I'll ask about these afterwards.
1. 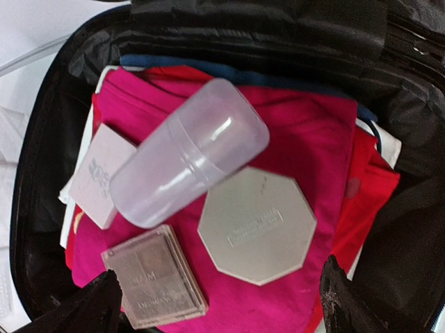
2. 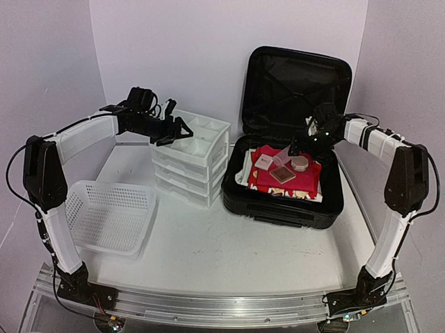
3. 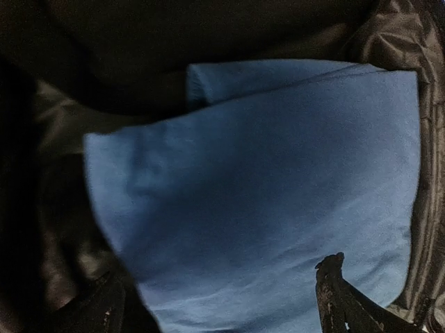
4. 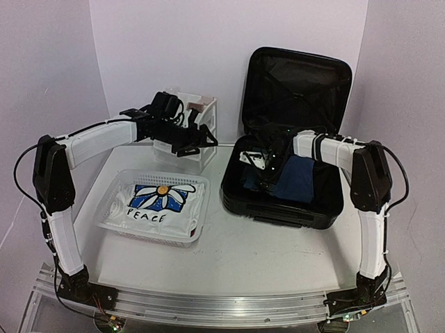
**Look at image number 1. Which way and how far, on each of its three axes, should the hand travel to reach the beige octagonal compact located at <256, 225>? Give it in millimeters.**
right: 20, then up: 4, then forward: 37

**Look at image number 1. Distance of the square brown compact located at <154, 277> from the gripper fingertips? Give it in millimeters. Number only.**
78

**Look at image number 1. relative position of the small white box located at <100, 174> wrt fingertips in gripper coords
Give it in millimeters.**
left: 96, then up: 4, then forward: 96

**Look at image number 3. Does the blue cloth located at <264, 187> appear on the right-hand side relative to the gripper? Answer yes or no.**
yes

